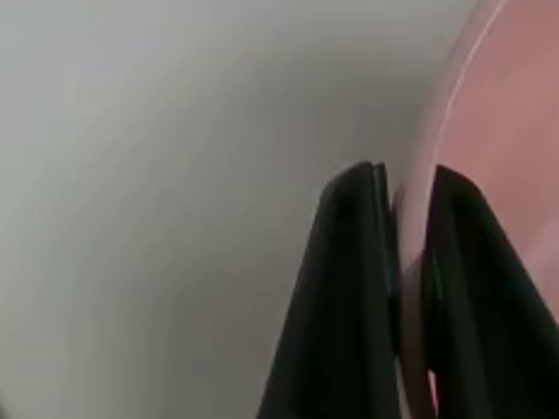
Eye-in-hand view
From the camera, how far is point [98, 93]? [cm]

20.1

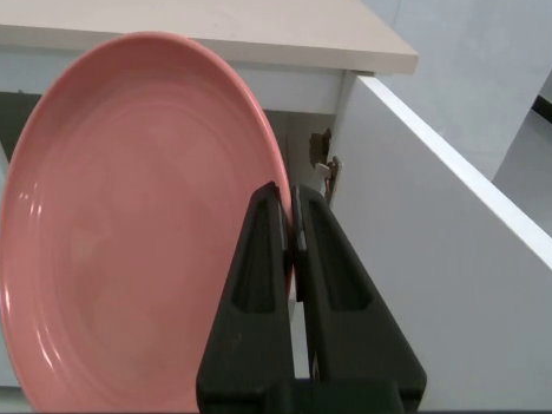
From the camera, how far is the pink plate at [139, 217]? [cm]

16.6

